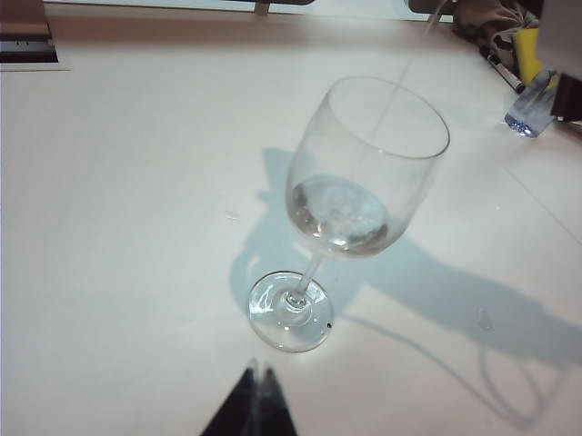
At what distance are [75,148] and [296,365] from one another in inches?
11.42

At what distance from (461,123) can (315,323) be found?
0.439 m

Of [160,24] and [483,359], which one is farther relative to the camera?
[160,24]

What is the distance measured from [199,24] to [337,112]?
1.604ft

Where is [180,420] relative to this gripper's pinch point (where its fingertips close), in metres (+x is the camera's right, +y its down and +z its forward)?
(-0.069, 0.095, 0.179)

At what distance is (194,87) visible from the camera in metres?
0.509

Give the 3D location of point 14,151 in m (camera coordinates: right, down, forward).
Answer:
(-0.258, -0.062, 0.376)

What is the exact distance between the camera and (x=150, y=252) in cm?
34.8

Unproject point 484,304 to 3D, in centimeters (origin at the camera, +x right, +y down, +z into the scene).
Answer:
(18.3, 8.4, 40.9)

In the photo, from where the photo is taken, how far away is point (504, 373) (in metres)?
0.365

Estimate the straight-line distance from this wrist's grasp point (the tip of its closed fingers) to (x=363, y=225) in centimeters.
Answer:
13.2

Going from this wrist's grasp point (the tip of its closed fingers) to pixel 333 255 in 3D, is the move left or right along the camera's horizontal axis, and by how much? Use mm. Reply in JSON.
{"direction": "right", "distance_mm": 29}

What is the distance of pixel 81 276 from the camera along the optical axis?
12.55 inches

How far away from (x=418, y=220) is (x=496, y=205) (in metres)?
0.127

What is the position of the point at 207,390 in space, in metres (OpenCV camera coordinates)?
(-0.064, 0.120, 0.290)

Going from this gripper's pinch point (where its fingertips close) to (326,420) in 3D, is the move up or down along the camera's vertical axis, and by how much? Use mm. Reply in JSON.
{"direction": "down", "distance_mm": 107}

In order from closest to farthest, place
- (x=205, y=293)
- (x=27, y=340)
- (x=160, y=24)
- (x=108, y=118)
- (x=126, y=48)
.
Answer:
(x=27, y=340)
(x=205, y=293)
(x=108, y=118)
(x=126, y=48)
(x=160, y=24)

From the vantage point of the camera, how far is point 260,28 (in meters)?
0.655

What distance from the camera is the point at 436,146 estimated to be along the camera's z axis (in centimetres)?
20.6

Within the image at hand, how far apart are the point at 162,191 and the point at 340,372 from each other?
0.754ft

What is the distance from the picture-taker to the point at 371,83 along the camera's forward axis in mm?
216

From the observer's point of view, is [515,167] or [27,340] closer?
[27,340]

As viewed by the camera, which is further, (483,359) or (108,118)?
(108,118)

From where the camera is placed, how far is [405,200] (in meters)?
0.206

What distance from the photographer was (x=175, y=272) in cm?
34.2

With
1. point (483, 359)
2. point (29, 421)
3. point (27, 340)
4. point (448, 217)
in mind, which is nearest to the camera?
point (29, 421)

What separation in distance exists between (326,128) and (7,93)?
0.392 m
